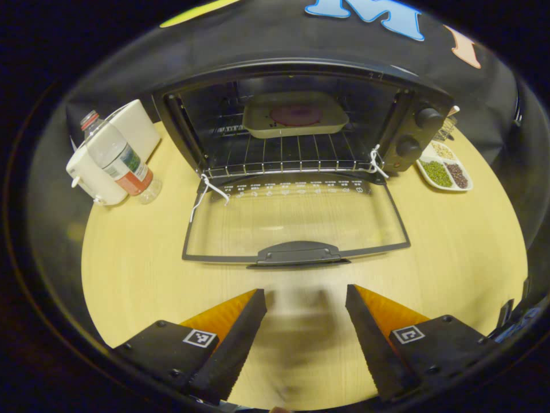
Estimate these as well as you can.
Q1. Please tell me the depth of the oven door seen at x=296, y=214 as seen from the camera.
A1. The depth is 9.2 inches.

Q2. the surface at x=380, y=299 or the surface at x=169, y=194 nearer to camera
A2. Should be the surface at x=380, y=299.

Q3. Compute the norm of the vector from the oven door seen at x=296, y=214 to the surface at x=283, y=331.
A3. I get 6.5 inches.

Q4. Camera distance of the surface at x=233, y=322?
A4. 3.6 inches, roughly.

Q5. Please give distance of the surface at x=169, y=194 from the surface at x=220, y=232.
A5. ~5.5 inches

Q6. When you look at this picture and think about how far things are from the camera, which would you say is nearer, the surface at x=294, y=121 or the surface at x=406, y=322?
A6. It's the surface at x=406, y=322.

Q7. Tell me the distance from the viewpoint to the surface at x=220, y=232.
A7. 9.2 inches.

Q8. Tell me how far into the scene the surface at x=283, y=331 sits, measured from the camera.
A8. About 6.3 inches from the camera.

